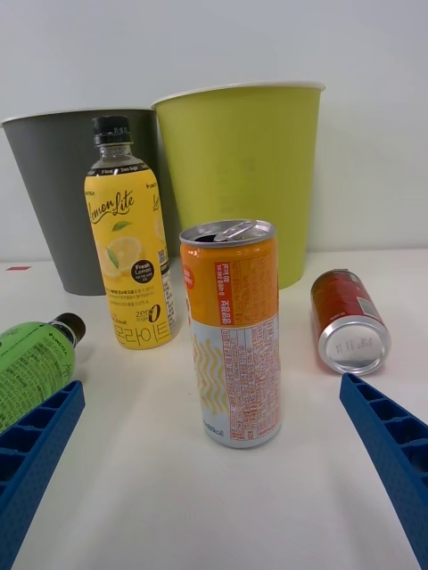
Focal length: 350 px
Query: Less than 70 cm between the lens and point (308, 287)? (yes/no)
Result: yes
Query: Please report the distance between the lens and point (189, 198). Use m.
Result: 0.412 m
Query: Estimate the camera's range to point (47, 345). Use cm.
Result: 25.5 cm
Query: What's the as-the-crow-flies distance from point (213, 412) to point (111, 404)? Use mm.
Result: 97 mm
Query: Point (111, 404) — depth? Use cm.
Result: 26.7 cm
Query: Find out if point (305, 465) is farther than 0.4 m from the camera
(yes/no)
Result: no
